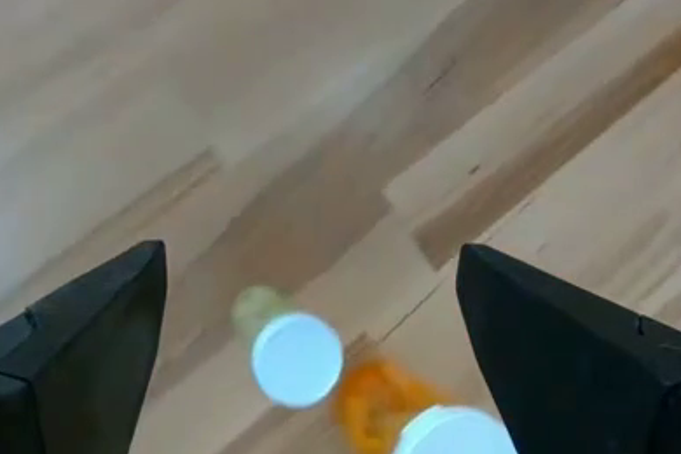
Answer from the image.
If the picture loses rows of pixels from its top, does the orange bottle at <426, 435> outlast the small pale-capped bottle at <295, 357>?
yes

Suppose the small pale-capped bottle at <295, 357> gets towed away from the orange bottle at <426, 435>. Which side of the small pale-capped bottle at <295, 357> is at the front, right or left?
left

If a person has spotted the orange bottle at <426, 435>, is looking rightward in the picture the right advice for finding the small pale-capped bottle at <295, 357>?
no

